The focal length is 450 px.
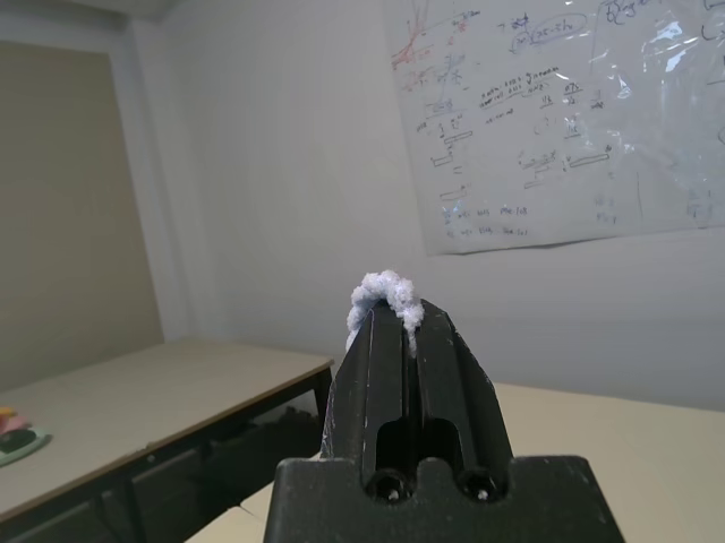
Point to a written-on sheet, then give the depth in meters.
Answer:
(566, 114), 0.943 meters

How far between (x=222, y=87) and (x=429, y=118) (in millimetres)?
982

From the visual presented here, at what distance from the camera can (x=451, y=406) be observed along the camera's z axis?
82mm

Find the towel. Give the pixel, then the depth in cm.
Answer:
[383,295], 12.2 cm

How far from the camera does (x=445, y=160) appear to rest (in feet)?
3.801

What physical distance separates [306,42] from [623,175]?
3.333 ft

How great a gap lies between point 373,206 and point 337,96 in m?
0.357

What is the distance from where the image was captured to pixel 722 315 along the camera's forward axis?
83.1cm

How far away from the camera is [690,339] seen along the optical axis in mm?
873

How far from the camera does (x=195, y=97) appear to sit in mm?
1891

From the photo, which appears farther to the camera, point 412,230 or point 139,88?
point 139,88

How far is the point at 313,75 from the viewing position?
141.5 centimetres

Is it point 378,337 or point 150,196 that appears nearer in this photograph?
point 378,337

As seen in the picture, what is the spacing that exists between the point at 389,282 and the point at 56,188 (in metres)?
2.118

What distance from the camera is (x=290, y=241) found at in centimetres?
166.7

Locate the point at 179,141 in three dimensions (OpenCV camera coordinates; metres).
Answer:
(-0.812, -0.594, 2.036)

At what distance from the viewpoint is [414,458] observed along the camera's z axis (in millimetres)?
85

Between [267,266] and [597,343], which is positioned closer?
[597,343]

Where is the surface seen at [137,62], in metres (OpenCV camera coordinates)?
(-1.008, -0.961, 2.032)
